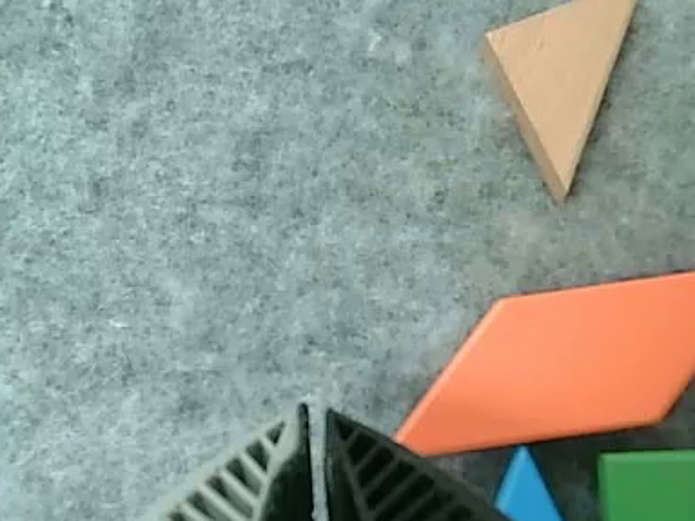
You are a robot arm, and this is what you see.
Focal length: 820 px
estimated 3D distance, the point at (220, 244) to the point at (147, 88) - 3.7 centimetres.
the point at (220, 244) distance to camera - 16.1 centimetres.
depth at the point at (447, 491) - 10.1 centimetres.
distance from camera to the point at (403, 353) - 15.0 centimetres.
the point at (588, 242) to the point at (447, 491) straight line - 6.8 centimetres.
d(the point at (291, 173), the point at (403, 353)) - 4.2 centimetres.
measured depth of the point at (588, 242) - 15.2 centimetres.
